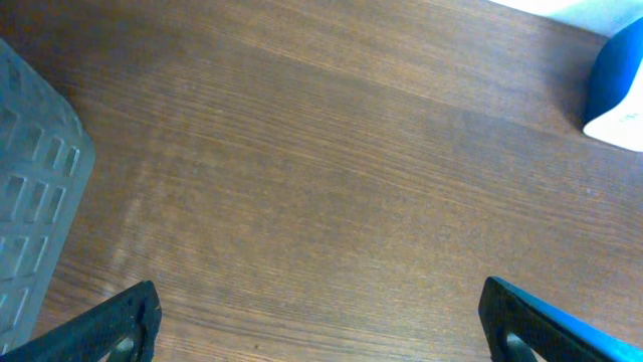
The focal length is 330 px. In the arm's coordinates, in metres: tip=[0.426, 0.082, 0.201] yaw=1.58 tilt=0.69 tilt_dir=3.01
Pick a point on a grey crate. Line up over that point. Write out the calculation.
Grey crate: pixel (45, 144)
Where the gripper would land: (295, 269)
Error right in the image ≈ -0.169 m
Error up in the image ≈ 0.082 m
Image right, in the arm's axes = (cos(yaw), sin(yaw)) = (cos(1.58), sin(1.58)) = (-0.009, 1.000)
Image up, in the arm's axes = (-sin(yaw), cos(yaw)) = (-1.000, -0.009)
Move = error right × image right + error up × image up = -0.169 × (-0.009, 1.000) + 0.082 × (-1.000, -0.009) = (-0.080, -0.170) m
Target = tip + move = (0.426, 0.082) + (-0.080, -0.170) = (0.346, -0.088) m
Distance to move = √((-0.080)² + (-0.170)²) = 0.188 m
Lined up to begin with (within 0.02 m)? 0.188 ≥ 0.02, so no
